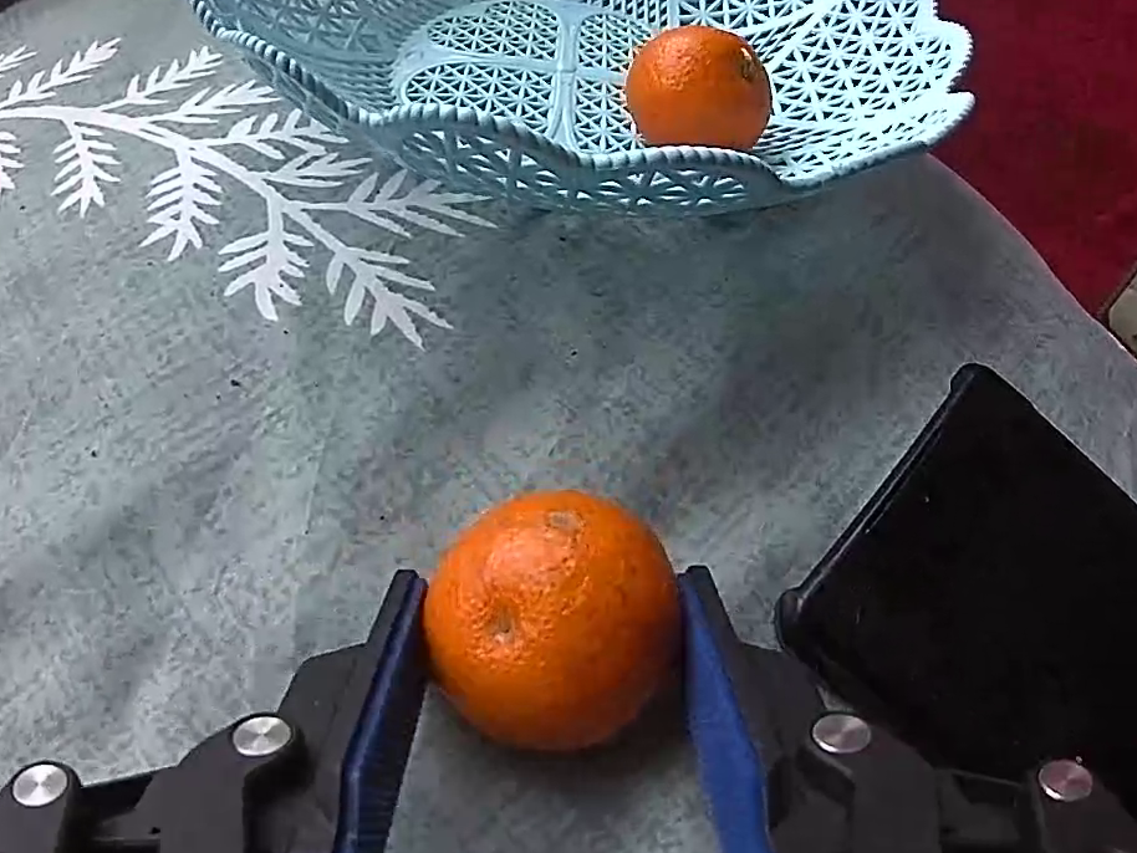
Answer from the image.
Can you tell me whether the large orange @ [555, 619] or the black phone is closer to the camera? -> the large orange
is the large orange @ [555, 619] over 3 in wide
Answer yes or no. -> no
